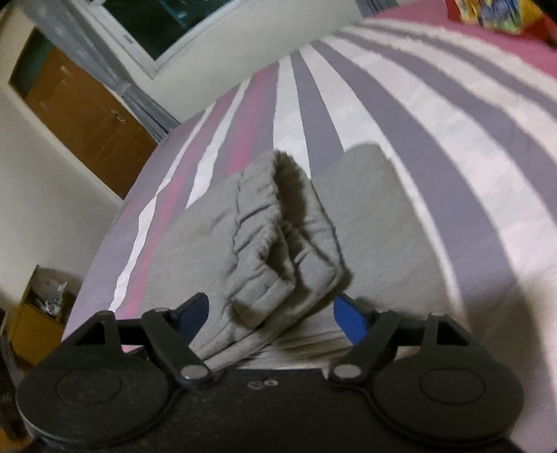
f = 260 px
If you stretched a string from point <197, 43> straight to point <241, 150>, how long would it be? [meters]
1.52

How much distance lies between point <139, 50> and point <352, 211>, point to point? [meters]
2.02

Measure how far point <100, 164> and point <72, 158> are from each other. [meters]
0.32

Give me the range from the camera to point <352, 211>. [meters]
0.20

I'm trying to figure out if point <224, 81> or point <72, 158> is closer to the camera. Which?
point <224, 81>

